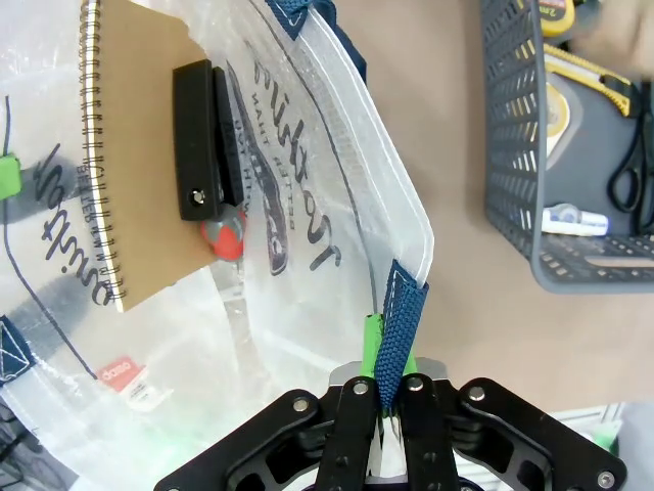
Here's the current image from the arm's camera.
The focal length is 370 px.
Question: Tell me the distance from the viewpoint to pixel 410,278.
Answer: 11.9 centimetres

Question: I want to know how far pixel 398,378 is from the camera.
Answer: 11.0 centimetres

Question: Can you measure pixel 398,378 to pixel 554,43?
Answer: 32.9 centimetres

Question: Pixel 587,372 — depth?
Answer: 31.3 centimetres

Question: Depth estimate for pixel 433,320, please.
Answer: 32.7 centimetres

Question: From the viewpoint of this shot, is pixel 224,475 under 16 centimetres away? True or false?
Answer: True

